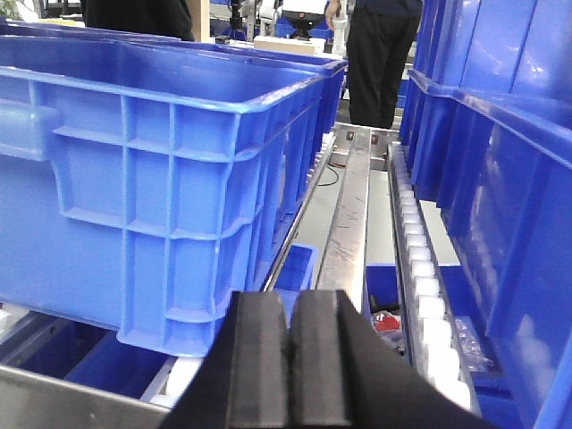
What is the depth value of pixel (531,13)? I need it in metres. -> 0.589 m
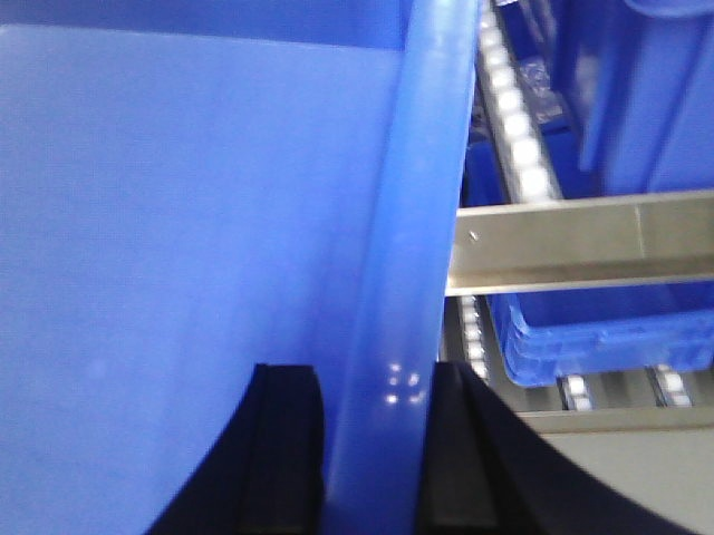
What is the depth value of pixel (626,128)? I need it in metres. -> 0.348 m
